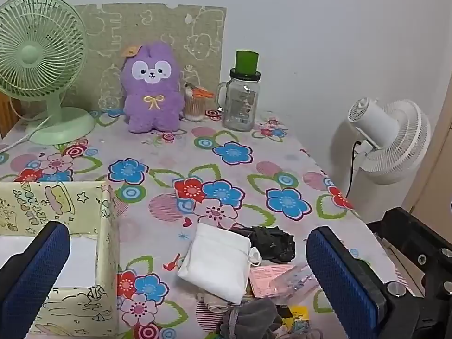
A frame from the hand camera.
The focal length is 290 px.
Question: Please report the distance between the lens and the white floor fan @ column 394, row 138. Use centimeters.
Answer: 69.3 centimeters.

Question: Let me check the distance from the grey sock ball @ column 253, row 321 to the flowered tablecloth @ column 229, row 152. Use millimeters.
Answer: 396 millimeters.

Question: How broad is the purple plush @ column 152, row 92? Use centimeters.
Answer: 13.6 centimeters.

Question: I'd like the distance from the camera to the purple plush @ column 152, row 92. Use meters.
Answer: 0.630 meters.

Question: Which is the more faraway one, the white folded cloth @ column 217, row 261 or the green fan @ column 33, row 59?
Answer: The green fan.

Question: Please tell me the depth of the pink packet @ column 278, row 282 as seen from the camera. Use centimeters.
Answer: 27.7 centimeters.

